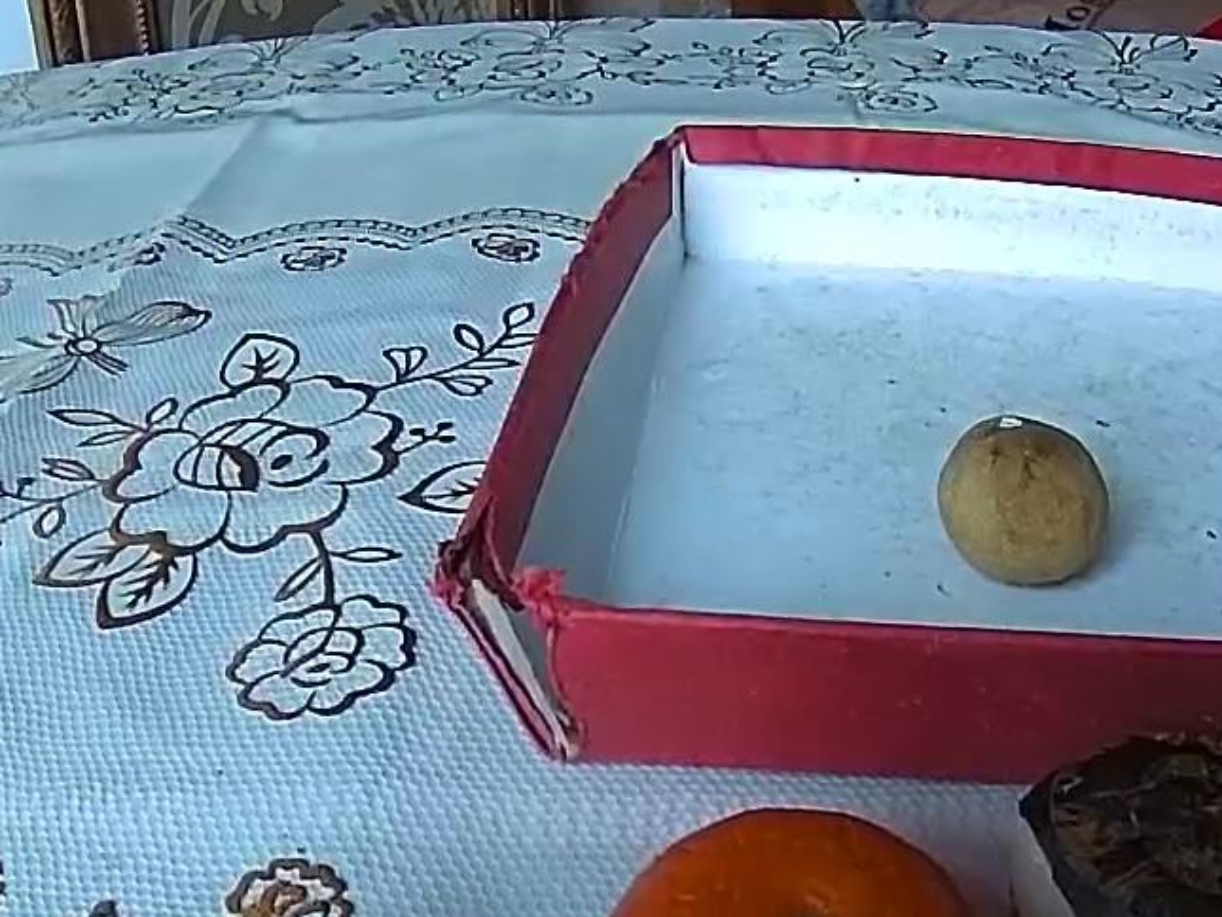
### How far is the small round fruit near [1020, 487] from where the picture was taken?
I'd estimate 0.222 metres.

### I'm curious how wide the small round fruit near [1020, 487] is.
Approximately 0.028 metres.

